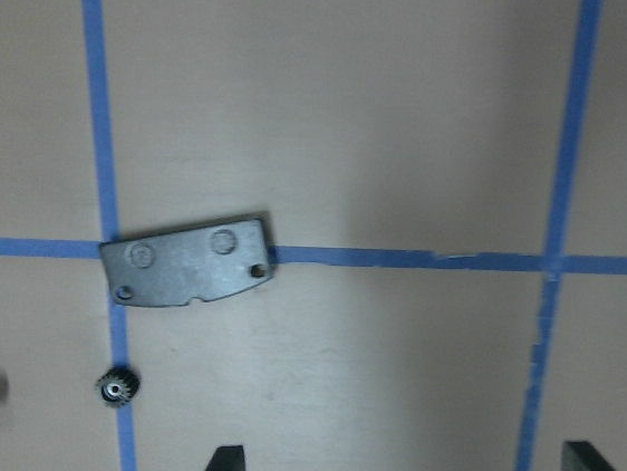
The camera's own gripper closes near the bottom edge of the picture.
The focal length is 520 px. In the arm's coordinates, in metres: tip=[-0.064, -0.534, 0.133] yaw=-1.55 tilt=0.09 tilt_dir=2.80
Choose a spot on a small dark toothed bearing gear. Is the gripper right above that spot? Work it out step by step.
Small dark toothed bearing gear: pixel (117, 385)
Spot straight below the gripper: (391, 323)
Error right in the picture ≈ -0.157 m
Error up in the picture ≈ -0.033 m
Picture right, in the arm's axes = (cos(yaw), sin(yaw)) = (cos(-1.55), sin(-1.55)) = (0.021, -1.000)
Picture up, in the arm's axes = (-sin(yaw), cos(yaw)) = (1.000, 0.021)
Move = error right * picture right + error up * picture up = -0.157 * (0.021, -1.000) + (-0.033) * (1.000, 0.021) = (-0.036, 0.156) m
Target = tip + move = (-0.064, -0.534) + (-0.036, 0.156) = (-0.100, -0.378) m
Length of the move = sqrt((-0.036)^2 + 0.156^2) = 0.160 m
Lined up (within 0.02 m)? 0.160 >= 0.02, so no
